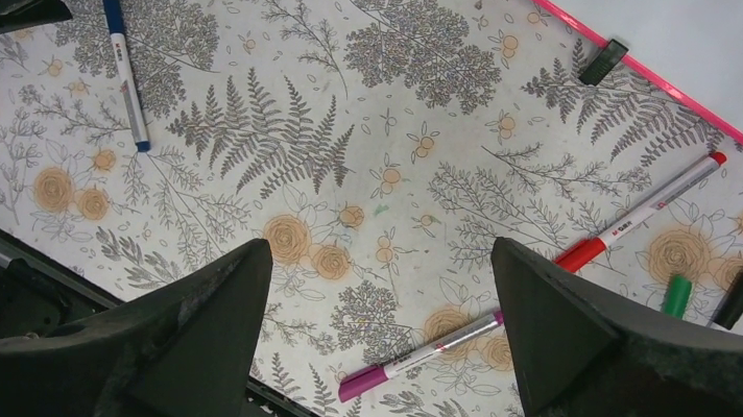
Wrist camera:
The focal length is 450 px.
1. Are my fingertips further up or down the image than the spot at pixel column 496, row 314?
The fingertips are further up in the image.
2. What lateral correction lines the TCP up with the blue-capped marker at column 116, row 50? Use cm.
Probably 21.9 cm left.
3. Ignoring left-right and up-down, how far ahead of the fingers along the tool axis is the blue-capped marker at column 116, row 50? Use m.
It's 0.245 m.
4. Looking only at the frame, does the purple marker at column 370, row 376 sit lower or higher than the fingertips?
The purple marker at column 370, row 376 is lower in the frame.
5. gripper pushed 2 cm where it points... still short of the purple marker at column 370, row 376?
Yes.
